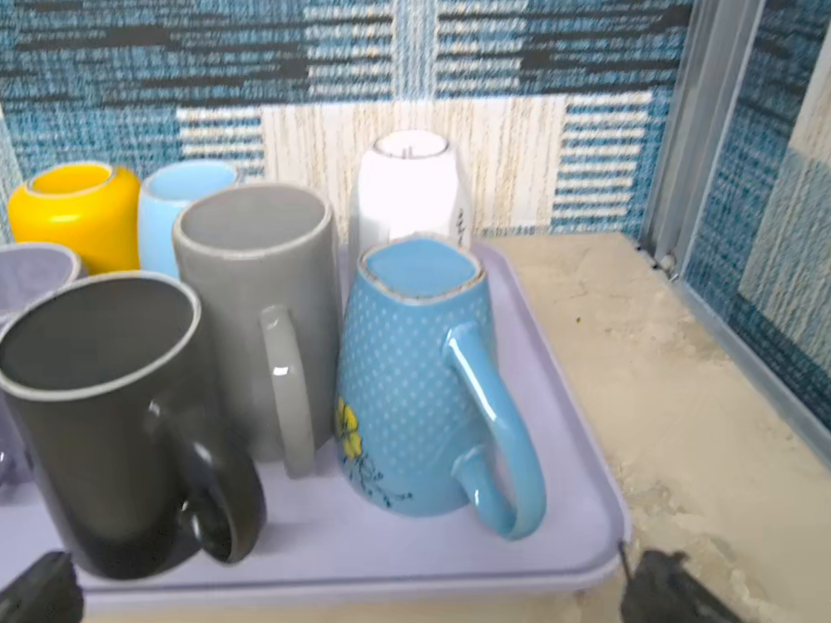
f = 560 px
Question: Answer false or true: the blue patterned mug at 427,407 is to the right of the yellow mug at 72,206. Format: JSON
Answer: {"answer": "true"}

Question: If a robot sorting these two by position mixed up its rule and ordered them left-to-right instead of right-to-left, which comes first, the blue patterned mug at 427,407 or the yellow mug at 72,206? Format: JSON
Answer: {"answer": "the yellow mug"}

